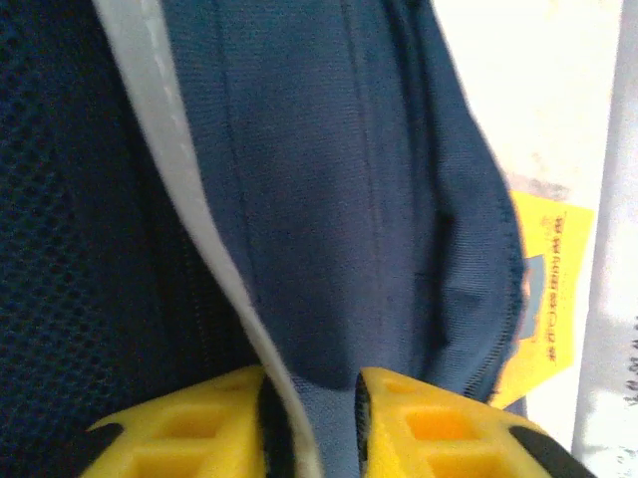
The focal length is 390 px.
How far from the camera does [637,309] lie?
492 millimetres

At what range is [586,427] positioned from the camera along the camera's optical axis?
0.565 metres

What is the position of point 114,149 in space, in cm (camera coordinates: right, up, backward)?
(-3.6, 1.7, -7.1)

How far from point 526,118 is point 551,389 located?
303mm

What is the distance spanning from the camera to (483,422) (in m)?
0.066

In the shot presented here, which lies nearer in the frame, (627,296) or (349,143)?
(349,143)

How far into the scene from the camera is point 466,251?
12.4cm

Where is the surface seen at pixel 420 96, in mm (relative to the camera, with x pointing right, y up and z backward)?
(34, 47, -124)

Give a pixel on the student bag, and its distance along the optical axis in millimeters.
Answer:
(329, 198), 99 millimeters

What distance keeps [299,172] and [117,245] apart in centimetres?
4.3

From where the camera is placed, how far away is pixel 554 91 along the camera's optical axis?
30.6 cm

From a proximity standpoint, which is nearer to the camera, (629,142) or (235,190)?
(235,190)

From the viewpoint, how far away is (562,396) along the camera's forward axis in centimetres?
45.3

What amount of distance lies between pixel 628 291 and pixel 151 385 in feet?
1.981

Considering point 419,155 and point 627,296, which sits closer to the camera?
point 419,155

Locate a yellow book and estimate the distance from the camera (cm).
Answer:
[544,299], 30.3 cm

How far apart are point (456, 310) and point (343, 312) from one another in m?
0.045

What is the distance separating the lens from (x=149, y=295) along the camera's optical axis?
0.077 meters

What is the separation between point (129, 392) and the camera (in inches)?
2.91
